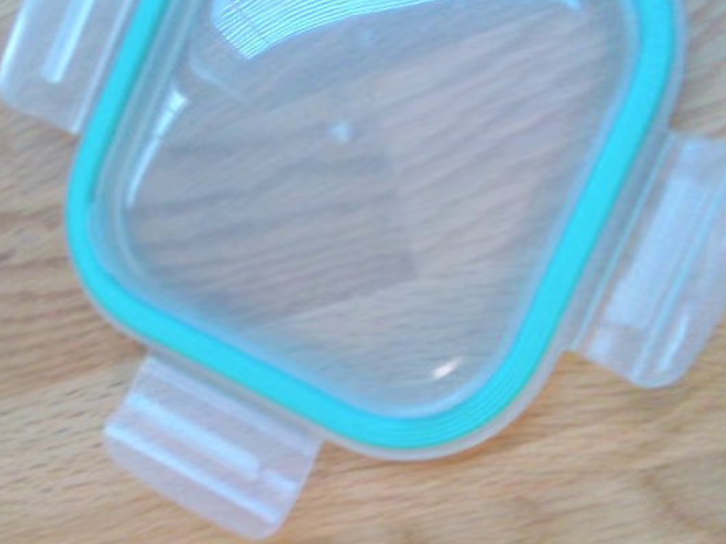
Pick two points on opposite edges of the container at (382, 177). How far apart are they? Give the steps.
True size ≈ 15.2 cm
Edge pixels: (73, 259), (681, 72)
Size in the image = √((681 − 73)² + (259 − 72)²) = 636 px
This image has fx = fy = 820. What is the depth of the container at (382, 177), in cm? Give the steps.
Depth = focal length × true size / size in the image = 820 × 15.2 / 636 = 19.6 cm
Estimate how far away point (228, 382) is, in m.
0.198
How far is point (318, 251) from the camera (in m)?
0.199
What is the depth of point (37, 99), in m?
0.223
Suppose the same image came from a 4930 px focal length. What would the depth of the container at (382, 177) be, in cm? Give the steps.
Depth = focal length × true size / size in the image = 4930 × 15.2 / 636 = 117.8 cm
